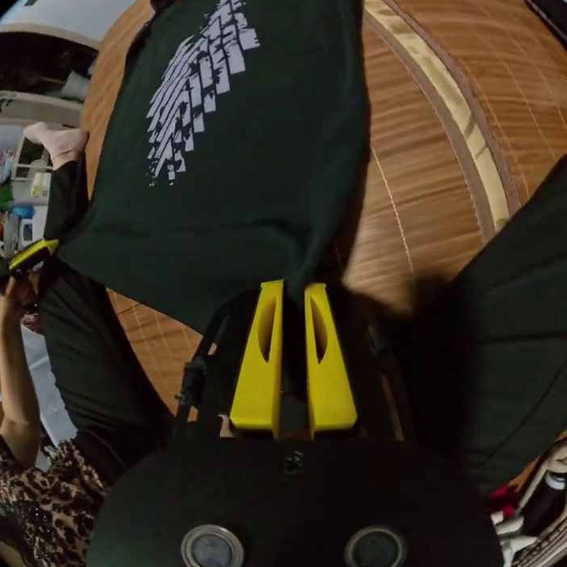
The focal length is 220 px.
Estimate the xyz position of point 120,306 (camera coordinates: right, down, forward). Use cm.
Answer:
(-35.4, 4.5, 41.2)

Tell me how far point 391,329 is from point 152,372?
46.7cm

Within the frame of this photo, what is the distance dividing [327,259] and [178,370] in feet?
1.114

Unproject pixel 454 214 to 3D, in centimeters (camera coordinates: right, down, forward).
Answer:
(16.0, -6.7, 16.8)

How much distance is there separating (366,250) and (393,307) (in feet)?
0.213

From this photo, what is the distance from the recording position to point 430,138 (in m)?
0.162

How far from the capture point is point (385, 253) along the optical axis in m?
0.204

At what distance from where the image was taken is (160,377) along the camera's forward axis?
408 millimetres

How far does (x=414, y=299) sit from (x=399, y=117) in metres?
0.187

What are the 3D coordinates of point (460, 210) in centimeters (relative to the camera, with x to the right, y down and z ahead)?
(16.6, -7.2, 16.5)

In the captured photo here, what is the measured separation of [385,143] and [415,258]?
11.8cm

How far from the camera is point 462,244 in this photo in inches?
6.71

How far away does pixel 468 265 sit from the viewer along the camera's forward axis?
6.52 inches

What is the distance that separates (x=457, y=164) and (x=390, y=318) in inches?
6.69

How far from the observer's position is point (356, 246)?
0.703 ft

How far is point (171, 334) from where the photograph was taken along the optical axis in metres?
0.358

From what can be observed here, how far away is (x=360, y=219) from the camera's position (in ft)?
0.683

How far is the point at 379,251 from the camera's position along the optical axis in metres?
0.206
